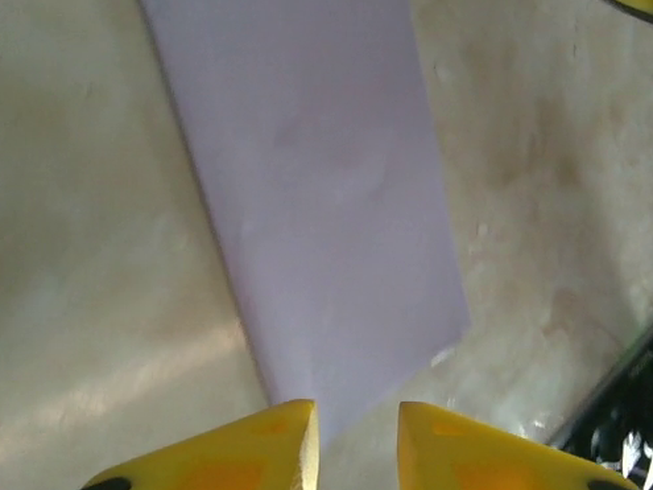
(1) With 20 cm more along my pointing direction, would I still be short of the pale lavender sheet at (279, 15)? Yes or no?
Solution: No
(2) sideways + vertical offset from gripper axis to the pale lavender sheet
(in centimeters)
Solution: Slide 2 cm left and 6 cm up.
